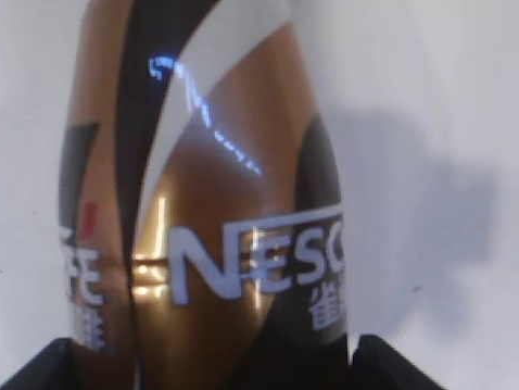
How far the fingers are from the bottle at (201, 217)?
about 4.6 cm

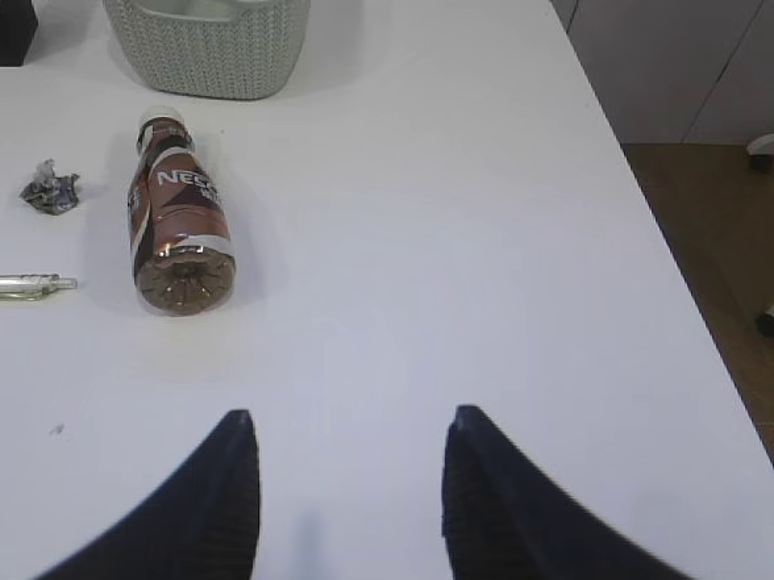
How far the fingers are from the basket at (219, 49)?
about 43.1 cm

